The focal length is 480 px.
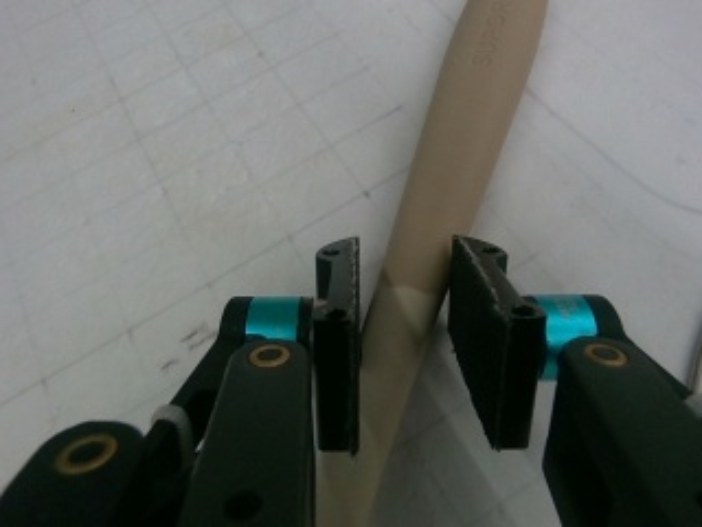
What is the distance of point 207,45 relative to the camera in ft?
0.53

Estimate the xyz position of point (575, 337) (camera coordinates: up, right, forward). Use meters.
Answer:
(-0.011, 0.034, 0.072)

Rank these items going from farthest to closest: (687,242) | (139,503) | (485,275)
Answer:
(687,242), (485,275), (139,503)

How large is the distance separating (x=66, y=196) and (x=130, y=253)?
3.3 centimetres

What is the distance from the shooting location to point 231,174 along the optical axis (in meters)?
0.14

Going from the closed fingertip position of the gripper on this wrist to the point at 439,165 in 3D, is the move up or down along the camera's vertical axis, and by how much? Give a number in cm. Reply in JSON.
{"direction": "up", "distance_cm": 2.8}

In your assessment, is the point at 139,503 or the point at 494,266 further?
the point at 494,266

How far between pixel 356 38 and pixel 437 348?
0.343 feet

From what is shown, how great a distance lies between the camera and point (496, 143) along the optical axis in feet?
0.34

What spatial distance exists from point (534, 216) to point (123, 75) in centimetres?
13.9

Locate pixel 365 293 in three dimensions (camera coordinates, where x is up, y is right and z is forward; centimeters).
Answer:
(-0.6, 0.3, 10.2)

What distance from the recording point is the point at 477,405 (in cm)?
7.9

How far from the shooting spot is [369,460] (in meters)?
0.09

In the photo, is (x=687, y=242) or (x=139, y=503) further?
(x=687, y=242)

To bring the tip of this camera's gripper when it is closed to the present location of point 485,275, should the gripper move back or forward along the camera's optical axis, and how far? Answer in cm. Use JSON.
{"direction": "back", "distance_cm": 3.6}

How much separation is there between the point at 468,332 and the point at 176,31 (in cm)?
14.8

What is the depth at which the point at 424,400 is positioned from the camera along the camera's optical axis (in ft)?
0.31

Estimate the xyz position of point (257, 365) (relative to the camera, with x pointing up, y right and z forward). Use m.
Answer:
(-0.014, -0.012, 0.064)

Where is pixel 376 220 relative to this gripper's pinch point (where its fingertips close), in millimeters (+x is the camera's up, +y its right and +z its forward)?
(19, -4, 8)

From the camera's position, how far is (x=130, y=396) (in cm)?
11.1

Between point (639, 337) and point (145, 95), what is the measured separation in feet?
0.51

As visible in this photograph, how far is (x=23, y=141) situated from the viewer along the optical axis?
154 millimetres

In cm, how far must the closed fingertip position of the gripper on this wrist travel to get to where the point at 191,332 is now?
5.0

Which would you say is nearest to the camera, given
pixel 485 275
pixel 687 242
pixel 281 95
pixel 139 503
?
pixel 139 503

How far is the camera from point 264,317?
0.08m

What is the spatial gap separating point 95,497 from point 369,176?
3.80 inches

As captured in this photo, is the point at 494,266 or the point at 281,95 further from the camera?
the point at 281,95
